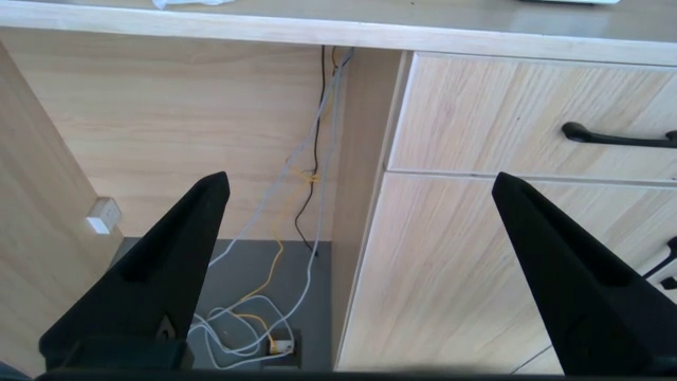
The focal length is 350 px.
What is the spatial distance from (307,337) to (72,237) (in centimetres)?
67.7

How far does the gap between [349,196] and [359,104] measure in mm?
176

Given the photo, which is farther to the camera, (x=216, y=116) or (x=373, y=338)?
(x=216, y=116)

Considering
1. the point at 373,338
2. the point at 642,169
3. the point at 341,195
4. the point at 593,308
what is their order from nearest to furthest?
the point at 593,308, the point at 642,169, the point at 373,338, the point at 341,195

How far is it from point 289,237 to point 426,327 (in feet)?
2.06

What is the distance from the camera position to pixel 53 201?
844mm

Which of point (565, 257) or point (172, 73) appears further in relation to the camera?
point (172, 73)

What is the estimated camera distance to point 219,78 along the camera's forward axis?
29.79 inches

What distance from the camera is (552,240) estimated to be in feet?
0.31

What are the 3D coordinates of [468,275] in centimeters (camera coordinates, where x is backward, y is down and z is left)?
(-52.6, 10.8, -19.8)

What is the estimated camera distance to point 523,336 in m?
0.68

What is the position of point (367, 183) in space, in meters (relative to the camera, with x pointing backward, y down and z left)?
(-0.446, -0.025, -0.040)

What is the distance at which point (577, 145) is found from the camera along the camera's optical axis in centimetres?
34.8

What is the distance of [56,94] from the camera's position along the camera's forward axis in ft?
2.57

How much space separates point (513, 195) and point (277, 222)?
1.03m

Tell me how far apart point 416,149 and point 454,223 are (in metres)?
0.14

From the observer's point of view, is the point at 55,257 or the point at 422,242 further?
the point at 55,257

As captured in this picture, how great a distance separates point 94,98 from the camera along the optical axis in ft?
2.60

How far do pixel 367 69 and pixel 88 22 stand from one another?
0.993 ft

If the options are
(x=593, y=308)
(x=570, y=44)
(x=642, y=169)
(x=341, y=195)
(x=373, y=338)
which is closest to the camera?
(x=593, y=308)

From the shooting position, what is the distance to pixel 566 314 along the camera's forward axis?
0.09 metres

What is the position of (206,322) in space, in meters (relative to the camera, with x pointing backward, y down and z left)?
(-1.015, 0.342, 0.372)

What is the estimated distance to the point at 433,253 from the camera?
0.49 meters
